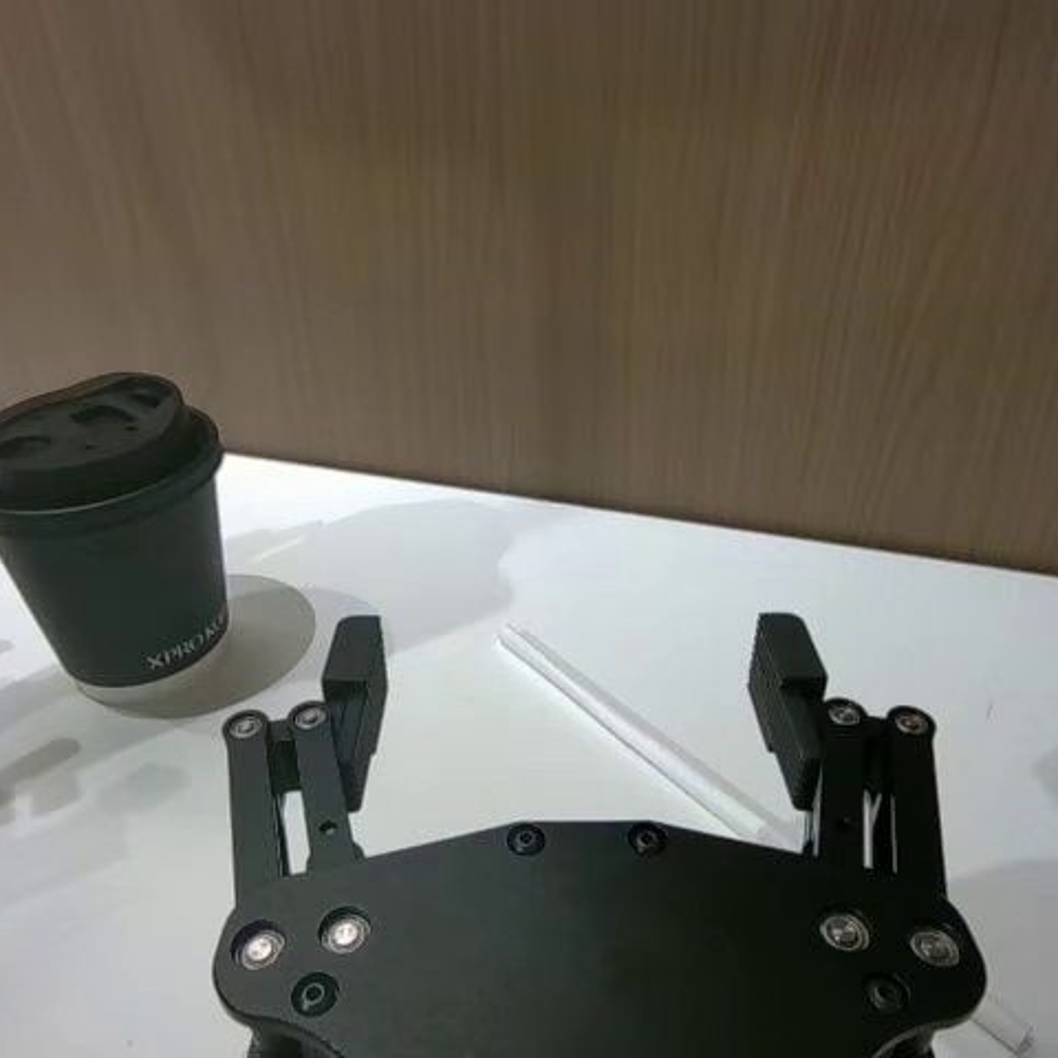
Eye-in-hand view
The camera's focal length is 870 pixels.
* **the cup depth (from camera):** 283 millimeters
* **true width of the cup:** 80 millimeters
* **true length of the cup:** 115 millimeters
